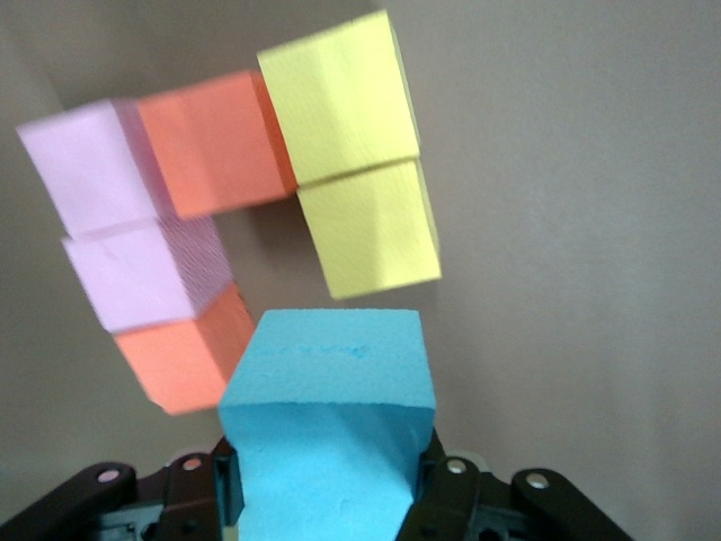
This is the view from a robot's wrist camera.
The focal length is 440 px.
- how far away is the light blue cube @ (328, 407) from the camera in this shot
Round it. Reply in plain English.
- It's 12 cm away.
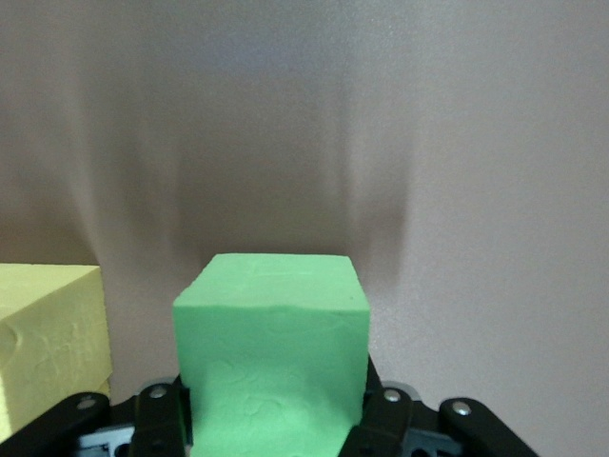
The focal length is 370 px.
- how far away is the yellow block @ (48, 344) from the camera in this shot
Round it. Reply in plain English.
- It's 15 cm away.
